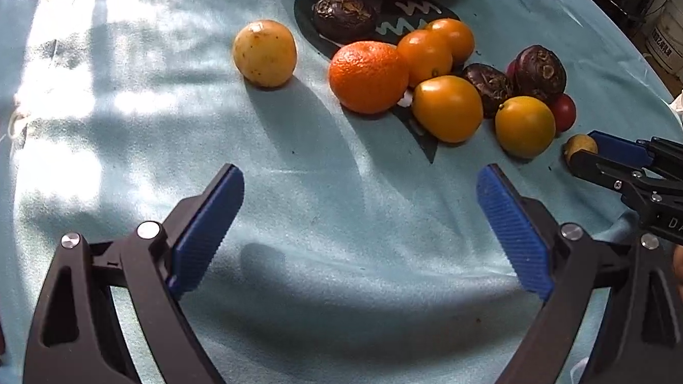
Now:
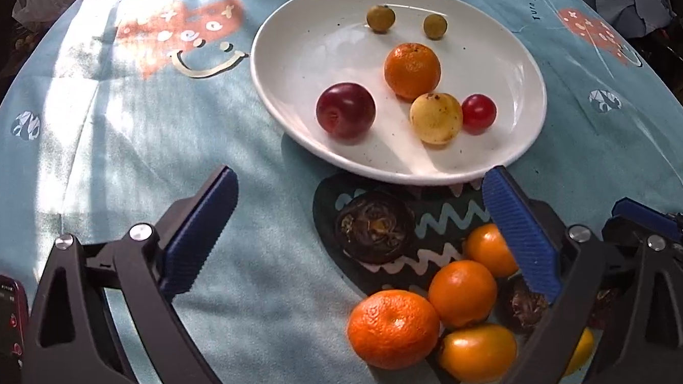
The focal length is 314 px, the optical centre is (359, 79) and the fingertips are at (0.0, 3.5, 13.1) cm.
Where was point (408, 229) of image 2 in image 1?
[373, 16]
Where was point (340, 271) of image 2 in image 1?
[316, 50]
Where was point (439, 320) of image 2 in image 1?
[407, 71]
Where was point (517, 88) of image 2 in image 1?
out of view
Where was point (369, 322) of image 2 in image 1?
[348, 54]
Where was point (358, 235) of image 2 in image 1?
[333, 10]
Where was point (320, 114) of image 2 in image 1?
out of view
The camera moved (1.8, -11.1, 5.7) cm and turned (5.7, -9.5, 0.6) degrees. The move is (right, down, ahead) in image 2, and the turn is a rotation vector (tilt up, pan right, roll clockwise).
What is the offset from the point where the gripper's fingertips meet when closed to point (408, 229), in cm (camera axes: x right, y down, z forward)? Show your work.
Same point in image 1: (373, 16)
Lens distortion: too large to triangulate
Depth ≈ 16.2 cm
Right of the camera ≈ 2.8 cm
Down from the camera ≈ 8.5 cm
Offset = (right, down, depth) − fingertips = (2.8, 8.5, 16.2) − (0.0, 3.5, 13.1) = (2.8, 5.0, 3.1) cm
Between the fingers? no
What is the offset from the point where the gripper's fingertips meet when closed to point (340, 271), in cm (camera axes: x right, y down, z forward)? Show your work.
Same point in image 1: (316, 50)
Lens distortion: too large to triangulate
Depth ≈ 15.8 cm
Right of the camera ≈ -1.1 cm
Down from the camera ≈ 11.2 cm
Offset = (right, down, depth) − fingertips = (-1.1, 11.2, 15.8) − (0.0, 3.5, 13.1) = (-1.1, 7.7, 2.7) cm
Between the fingers? no
